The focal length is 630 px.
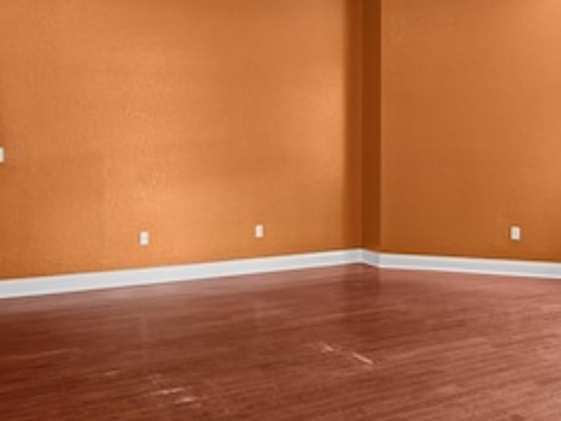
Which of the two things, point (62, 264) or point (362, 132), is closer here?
point (62, 264)

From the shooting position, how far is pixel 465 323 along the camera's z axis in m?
4.43

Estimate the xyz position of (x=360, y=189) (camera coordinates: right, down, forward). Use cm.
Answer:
(83, -25, 665)

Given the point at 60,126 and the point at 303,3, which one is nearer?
the point at 60,126

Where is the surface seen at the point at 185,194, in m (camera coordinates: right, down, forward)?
(-0.86, -0.17, 5.65)

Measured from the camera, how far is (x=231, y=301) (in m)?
4.96

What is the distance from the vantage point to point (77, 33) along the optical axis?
5027mm

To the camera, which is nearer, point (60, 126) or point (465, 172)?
point (60, 126)

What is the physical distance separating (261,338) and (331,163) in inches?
111

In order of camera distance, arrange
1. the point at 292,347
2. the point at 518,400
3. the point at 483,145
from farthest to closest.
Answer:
the point at 483,145
the point at 292,347
the point at 518,400

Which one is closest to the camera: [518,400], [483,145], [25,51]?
[518,400]

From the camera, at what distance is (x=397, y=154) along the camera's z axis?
20.7 feet

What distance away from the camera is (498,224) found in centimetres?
609

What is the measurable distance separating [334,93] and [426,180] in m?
1.28

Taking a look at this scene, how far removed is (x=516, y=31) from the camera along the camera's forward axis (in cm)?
585

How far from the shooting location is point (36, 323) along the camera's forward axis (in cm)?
429

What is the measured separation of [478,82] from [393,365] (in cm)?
345

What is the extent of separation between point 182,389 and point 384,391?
987 mm

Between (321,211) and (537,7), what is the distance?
2824 millimetres

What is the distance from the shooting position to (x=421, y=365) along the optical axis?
141 inches

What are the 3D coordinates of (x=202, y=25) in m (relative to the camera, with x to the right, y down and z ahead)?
(-0.72, -1.71, 5.60)

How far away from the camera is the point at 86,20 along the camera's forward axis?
5.06 m

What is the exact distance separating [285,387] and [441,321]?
1.65 m
